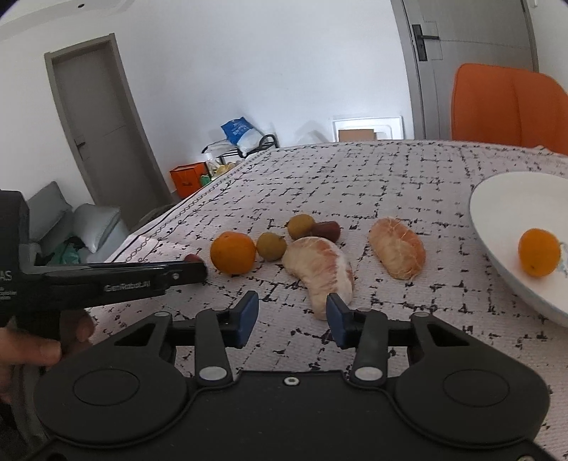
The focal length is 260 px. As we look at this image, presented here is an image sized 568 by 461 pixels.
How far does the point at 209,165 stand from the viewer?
2.057 m

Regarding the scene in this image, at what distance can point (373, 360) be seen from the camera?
6.2 cm

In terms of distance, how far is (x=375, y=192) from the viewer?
293 millimetres

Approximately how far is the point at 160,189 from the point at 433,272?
2835 mm

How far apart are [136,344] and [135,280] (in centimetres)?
8.8

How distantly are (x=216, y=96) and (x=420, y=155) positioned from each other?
2019 millimetres

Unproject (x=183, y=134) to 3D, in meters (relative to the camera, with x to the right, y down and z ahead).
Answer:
(-1.041, -0.964, 2.270)

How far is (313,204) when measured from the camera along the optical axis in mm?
301

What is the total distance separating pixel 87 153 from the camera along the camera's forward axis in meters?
1.793

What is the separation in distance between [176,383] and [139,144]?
9.374ft

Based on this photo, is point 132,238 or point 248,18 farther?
point 248,18

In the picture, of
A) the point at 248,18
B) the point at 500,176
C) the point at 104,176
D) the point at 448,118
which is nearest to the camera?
the point at 500,176

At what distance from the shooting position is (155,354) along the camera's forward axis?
6.0 centimetres

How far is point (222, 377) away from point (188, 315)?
0.172 metres

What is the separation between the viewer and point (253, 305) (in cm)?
11.5

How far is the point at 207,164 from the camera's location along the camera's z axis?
2.040m

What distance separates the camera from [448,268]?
179 millimetres

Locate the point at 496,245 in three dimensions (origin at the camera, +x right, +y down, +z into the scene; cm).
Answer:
(16.4, 0.8, 16.5)

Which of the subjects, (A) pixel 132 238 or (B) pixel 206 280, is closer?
(B) pixel 206 280

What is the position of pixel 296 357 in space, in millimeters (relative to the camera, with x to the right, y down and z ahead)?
(3, 78, 155)

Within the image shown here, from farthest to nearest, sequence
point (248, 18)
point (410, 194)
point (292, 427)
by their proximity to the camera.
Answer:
point (248, 18) > point (410, 194) > point (292, 427)

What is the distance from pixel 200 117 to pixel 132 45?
1223 millimetres

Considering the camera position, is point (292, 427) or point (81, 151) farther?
point (81, 151)
